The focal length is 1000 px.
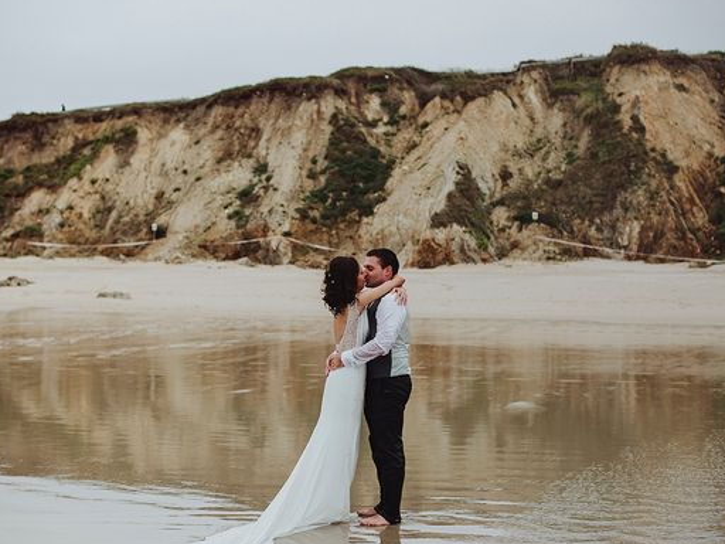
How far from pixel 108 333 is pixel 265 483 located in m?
10.7

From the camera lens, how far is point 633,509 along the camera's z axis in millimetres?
5936

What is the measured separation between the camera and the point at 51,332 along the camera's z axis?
16.9 metres

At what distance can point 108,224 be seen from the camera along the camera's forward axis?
37955 millimetres

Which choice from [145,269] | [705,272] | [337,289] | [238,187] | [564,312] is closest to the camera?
[337,289]

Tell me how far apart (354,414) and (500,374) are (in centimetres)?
627

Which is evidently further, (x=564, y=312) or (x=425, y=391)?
(x=564, y=312)

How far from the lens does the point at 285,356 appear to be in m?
13.9

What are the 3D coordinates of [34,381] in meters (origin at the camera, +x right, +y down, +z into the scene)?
(-3.74, 1.25, 11.33)

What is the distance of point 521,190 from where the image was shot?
33272 millimetres

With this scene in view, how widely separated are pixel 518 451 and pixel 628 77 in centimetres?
2994

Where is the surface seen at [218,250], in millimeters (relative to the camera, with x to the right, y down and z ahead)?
(-4868, -743, 33823)

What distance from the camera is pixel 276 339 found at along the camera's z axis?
1604 centimetres

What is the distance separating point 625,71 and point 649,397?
27.4 m

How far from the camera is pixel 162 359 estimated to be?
13436 millimetres

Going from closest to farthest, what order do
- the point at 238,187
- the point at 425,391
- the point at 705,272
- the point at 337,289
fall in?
the point at 337,289 < the point at 425,391 < the point at 705,272 < the point at 238,187

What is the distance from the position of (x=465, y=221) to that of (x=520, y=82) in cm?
831

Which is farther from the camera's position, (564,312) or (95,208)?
(95,208)

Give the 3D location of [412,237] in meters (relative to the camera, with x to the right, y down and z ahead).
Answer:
(1.58, -1.09, 31.44)

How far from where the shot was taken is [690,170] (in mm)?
32724

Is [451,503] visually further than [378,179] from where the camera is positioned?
No

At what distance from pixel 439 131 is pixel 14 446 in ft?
95.0

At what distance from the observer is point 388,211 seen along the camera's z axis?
1300 inches
